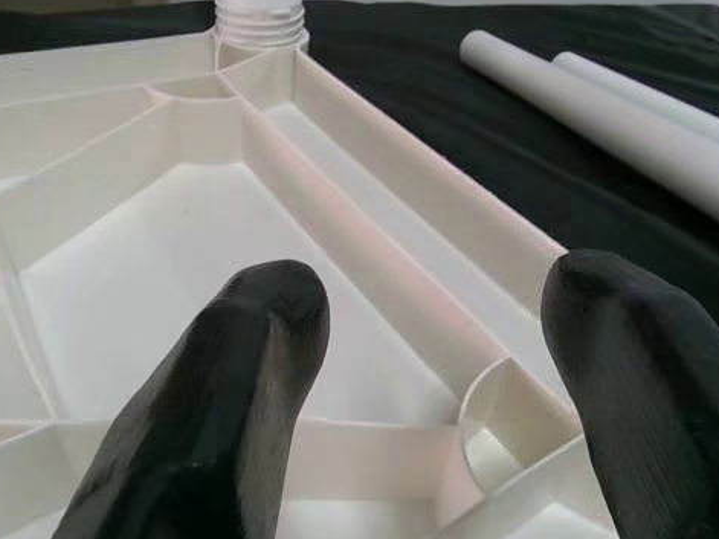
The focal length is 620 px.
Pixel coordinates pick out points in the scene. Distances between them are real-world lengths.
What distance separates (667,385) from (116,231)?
22.1 cm

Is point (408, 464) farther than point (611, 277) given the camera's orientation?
Yes

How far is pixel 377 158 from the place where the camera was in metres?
0.29

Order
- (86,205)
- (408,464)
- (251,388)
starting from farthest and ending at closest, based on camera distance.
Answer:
(86,205)
(408,464)
(251,388)

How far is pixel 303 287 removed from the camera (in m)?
0.09

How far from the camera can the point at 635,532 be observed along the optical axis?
7.1cm

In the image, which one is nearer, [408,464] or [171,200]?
[408,464]

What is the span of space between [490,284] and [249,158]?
0.13 m

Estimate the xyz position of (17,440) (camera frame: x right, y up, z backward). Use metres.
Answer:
(-0.075, -0.038, -0.140)

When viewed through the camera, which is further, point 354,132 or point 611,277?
point 354,132

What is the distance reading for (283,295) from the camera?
0.09 metres

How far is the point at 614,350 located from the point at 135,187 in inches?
9.04

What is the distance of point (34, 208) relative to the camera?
0.734ft

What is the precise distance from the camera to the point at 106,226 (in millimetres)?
246

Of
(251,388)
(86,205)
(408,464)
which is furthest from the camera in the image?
(86,205)

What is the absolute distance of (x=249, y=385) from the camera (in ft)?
0.22

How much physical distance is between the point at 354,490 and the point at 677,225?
0.712 feet

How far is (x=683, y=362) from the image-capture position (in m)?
0.07

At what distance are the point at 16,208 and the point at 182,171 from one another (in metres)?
0.08

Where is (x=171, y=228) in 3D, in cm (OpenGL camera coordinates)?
(-7.4, 1.6, -24.8)

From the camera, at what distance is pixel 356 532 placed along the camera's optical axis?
154 mm

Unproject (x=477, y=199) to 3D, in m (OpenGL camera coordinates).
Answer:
(0.045, 0.027, -0.237)
